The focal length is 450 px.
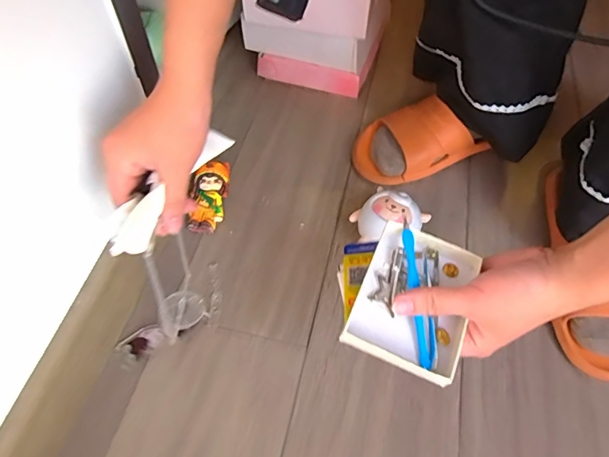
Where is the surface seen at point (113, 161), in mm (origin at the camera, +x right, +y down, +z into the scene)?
(-130, -46, 306)

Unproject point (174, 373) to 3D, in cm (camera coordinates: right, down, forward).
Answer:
(-12.0, 13.4, 41.7)

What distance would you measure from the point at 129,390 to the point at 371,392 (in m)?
0.22

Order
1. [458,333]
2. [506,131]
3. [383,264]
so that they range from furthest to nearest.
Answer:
[506,131] > [383,264] > [458,333]

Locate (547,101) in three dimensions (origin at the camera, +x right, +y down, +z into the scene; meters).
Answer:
(0.261, -0.137, 0.484)

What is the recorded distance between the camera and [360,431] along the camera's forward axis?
39.7 cm

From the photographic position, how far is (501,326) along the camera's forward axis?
0.28 meters

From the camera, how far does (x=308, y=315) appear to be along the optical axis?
1.499ft

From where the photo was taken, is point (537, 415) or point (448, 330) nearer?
point (448, 330)

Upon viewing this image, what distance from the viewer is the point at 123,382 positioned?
0.42m

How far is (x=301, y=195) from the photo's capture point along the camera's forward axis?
544 millimetres

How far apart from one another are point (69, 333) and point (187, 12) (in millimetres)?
269

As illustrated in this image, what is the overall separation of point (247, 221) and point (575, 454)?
388 mm

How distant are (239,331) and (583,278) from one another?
302 mm

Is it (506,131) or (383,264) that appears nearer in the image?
(383,264)

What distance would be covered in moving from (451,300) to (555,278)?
0.06 meters

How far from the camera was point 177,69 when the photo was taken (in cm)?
30.7

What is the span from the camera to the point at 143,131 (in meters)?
0.31

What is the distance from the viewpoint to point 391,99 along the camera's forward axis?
0.64 metres

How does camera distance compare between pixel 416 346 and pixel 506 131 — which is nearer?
pixel 416 346

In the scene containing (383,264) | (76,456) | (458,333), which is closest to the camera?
(458,333)

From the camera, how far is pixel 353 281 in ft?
1.13

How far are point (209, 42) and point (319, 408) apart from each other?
0.32 m
